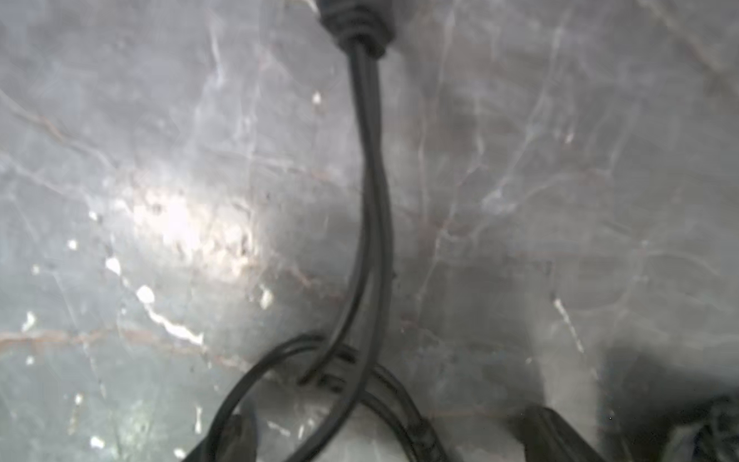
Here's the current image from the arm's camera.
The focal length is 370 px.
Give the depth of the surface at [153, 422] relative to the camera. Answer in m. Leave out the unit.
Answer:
0.102
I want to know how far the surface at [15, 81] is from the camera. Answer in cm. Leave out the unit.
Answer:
7.8
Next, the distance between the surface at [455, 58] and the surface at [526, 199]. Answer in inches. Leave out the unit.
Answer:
1.2
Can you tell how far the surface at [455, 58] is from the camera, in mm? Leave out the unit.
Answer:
71
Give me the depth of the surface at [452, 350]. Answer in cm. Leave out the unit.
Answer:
9.1
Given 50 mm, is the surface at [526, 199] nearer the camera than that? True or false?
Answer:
false
